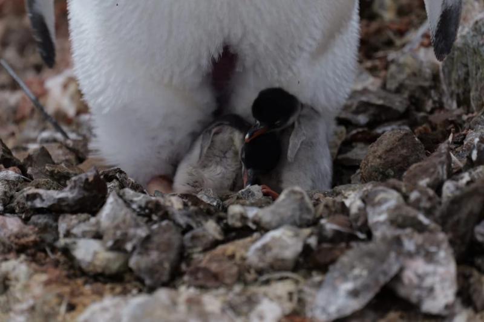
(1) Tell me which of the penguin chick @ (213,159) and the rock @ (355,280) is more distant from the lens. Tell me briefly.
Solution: Looks like the penguin chick.
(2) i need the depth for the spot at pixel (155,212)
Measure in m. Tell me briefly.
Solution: Around 0.820 metres.
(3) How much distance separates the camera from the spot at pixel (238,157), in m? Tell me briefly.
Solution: Roughly 1.031 metres.
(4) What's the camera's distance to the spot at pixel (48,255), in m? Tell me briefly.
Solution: 0.808 metres from the camera.
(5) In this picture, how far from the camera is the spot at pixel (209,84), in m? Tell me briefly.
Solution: Estimated at 0.999 metres.
